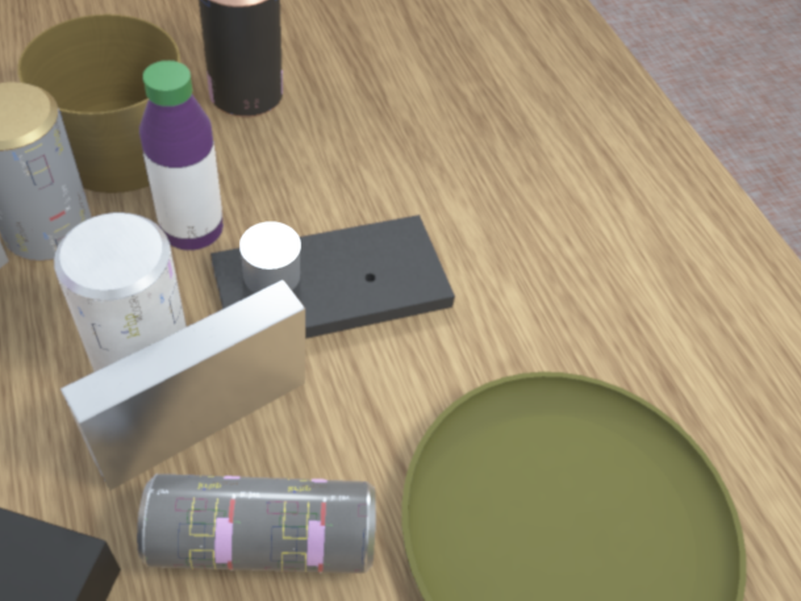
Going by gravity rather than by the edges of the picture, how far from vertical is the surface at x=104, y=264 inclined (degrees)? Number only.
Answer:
90
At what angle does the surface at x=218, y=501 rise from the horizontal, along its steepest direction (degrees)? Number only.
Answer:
4
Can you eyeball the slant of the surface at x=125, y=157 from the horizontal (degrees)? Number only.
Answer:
87
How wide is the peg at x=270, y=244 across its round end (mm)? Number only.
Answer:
42
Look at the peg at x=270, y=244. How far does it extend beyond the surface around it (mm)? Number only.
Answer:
35
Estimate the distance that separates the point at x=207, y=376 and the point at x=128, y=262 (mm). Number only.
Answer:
82
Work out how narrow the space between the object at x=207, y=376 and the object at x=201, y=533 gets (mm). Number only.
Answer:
22
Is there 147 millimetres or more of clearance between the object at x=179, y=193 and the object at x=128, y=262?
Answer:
no
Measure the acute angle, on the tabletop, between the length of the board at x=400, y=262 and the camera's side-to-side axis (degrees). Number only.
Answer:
18
